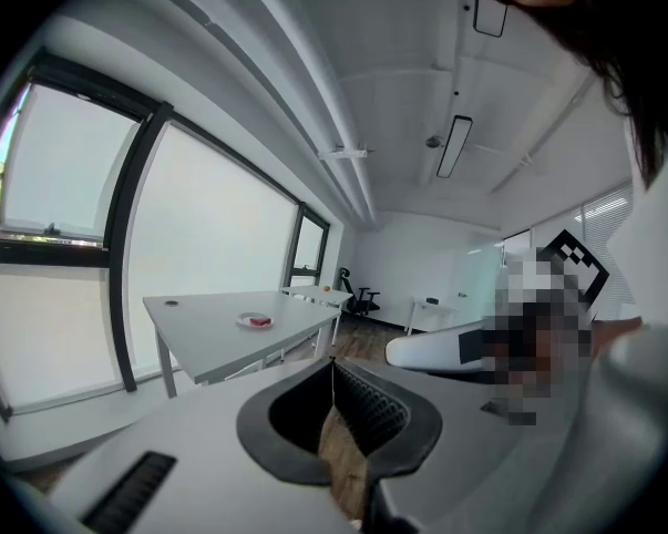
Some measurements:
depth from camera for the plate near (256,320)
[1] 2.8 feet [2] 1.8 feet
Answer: 2
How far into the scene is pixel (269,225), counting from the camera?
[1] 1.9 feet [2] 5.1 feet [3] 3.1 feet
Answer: 2
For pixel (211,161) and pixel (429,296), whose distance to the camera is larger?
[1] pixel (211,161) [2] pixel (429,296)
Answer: 2
